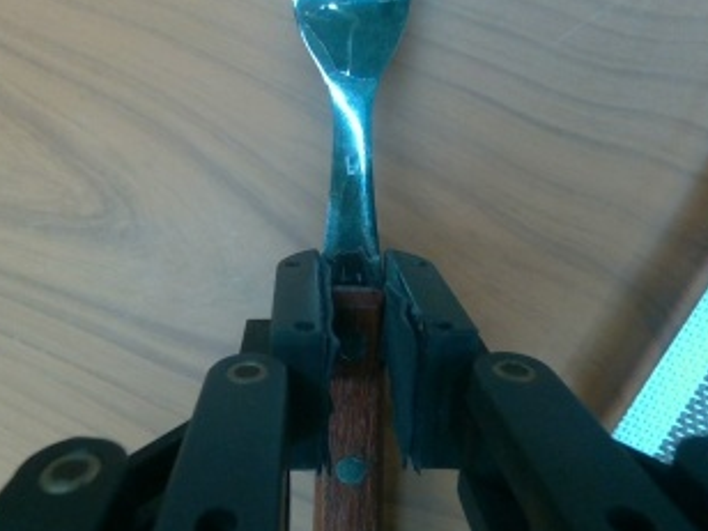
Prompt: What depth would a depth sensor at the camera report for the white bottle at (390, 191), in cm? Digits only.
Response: Not in view.

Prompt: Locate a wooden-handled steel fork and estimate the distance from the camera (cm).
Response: (352, 159), 9.1 centimeters

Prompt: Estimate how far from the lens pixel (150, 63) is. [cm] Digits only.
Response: 12.2

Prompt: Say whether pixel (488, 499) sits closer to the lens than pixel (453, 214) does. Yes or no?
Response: Yes.

